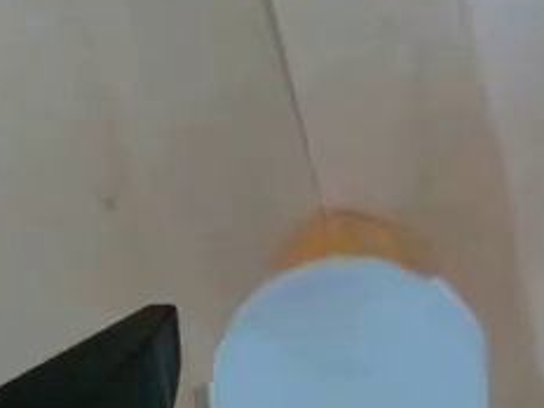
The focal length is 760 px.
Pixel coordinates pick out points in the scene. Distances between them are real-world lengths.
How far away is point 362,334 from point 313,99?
0.249ft

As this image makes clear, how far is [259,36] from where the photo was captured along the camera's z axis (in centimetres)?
17.6

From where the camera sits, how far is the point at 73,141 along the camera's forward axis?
18.4 cm

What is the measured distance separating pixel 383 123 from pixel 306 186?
23 millimetres

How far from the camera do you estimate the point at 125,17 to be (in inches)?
7.00

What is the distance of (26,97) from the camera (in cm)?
18.3

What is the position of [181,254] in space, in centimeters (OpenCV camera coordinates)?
(-2.1, 1.2, 18.7)

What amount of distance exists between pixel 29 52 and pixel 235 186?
0.057 m

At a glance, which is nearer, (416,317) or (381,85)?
(416,317)

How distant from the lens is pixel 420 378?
0.115 m

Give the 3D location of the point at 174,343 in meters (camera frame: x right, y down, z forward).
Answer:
(-0.013, 0.019, 0.103)

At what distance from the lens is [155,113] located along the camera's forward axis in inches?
7.13

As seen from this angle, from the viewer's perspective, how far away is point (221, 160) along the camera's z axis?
0.596 feet

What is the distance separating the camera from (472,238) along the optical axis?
0.179m

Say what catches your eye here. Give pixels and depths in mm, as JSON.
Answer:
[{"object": "white cap", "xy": [350, 388], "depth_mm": 116}]

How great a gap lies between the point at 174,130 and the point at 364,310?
0.272 feet

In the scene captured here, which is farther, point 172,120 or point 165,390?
point 172,120
